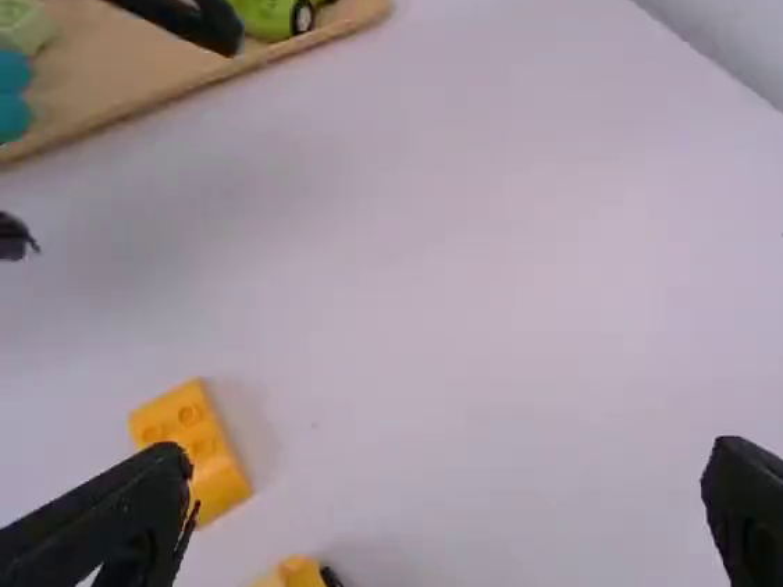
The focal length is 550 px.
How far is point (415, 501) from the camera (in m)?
0.242
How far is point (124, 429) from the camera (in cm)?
25.3
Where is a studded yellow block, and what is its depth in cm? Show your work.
Position in the image: (181, 416)
Opposite edges: (160, 396), (222, 513)
Size in pixels = sqrt((222 - 160)^2 + (513 - 396)^2) = 132 px
True size ≈ 5.8 cm
Depth = focal length * true size / size in pixels = 550 * 5.8 / 132 = 24.2 cm
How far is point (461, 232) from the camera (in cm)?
31.6
